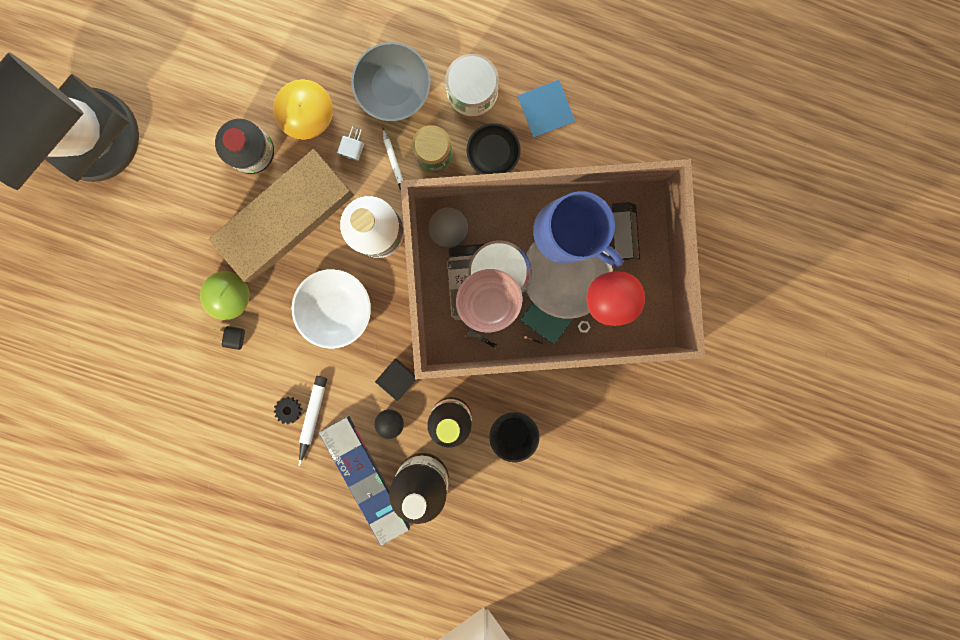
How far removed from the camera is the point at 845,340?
7.062ft

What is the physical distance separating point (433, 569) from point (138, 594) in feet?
1.42

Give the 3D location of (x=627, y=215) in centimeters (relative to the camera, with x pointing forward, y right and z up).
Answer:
(207.1, 20.6, 14.6)

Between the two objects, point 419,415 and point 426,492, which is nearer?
point 426,492

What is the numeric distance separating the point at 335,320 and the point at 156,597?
48.1 centimetres

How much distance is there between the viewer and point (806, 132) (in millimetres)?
2149

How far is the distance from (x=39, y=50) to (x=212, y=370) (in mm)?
527

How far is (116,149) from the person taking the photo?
2.11 meters

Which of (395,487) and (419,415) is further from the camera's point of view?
(419,415)

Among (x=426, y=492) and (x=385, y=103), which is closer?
(x=426, y=492)

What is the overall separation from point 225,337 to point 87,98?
385 millimetres

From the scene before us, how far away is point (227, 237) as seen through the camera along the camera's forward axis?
6.785 ft

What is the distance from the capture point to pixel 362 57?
2109 millimetres

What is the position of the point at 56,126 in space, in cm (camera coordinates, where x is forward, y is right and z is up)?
(158.8, -45.4, 20.8)

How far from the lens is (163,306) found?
2.15 meters

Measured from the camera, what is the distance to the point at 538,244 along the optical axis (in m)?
2.00

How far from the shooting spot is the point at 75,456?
215.3cm
